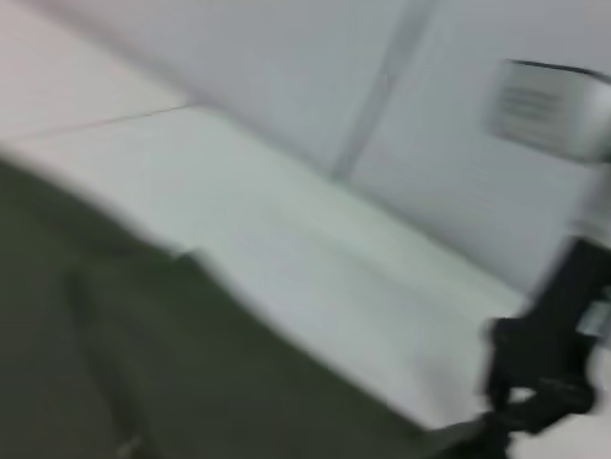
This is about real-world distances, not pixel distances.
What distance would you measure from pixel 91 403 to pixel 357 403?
168mm

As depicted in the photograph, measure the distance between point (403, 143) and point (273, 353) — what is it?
14.64 inches

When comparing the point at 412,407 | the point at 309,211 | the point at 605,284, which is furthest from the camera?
the point at 309,211

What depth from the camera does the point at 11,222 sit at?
484 millimetres

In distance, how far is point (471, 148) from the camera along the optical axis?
0.762 meters

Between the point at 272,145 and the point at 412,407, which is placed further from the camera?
the point at 272,145

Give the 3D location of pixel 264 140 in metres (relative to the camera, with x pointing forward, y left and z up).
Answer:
(0.828, 0.045, 0.098)

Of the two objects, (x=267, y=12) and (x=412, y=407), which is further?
(x=267, y=12)

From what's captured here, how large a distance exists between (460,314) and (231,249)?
0.227 metres

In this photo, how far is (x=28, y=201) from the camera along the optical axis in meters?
0.513

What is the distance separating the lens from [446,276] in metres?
0.759

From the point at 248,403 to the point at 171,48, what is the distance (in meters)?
0.517

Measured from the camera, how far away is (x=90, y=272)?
0.468 m

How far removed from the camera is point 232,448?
1.277 feet

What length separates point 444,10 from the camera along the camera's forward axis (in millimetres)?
730

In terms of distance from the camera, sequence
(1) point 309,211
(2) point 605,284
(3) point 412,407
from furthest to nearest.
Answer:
1. (1) point 309,211
2. (3) point 412,407
3. (2) point 605,284

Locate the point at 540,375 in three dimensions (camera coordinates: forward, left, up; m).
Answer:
(0.426, -0.132, -0.082)

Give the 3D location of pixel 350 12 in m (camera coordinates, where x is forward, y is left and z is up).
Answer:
(0.757, -0.046, 0.219)

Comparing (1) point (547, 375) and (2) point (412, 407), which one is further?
(2) point (412, 407)

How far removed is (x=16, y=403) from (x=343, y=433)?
182 millimetres

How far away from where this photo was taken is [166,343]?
43.8 cm

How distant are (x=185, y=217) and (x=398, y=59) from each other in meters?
0.290

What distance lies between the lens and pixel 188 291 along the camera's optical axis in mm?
496
